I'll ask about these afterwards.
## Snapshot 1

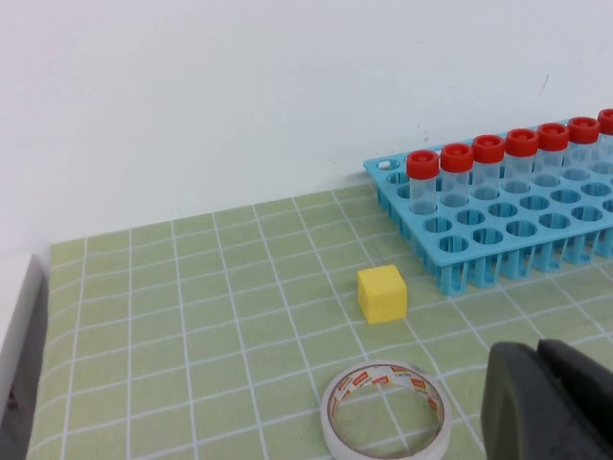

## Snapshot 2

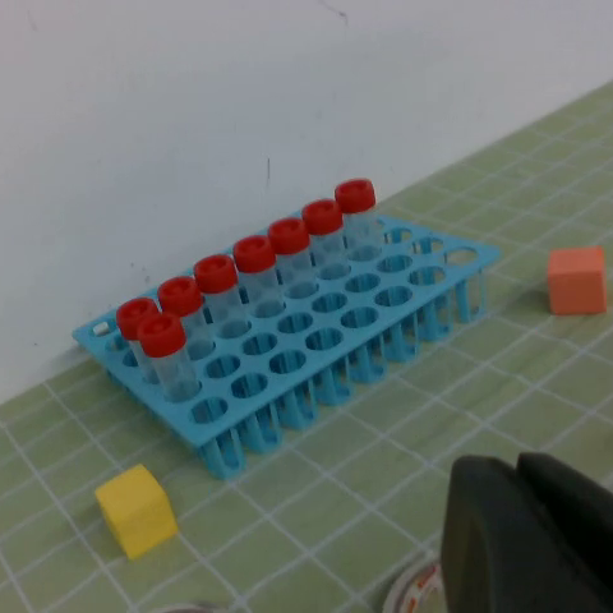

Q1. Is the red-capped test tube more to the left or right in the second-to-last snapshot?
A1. right

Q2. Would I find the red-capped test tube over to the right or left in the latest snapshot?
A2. left

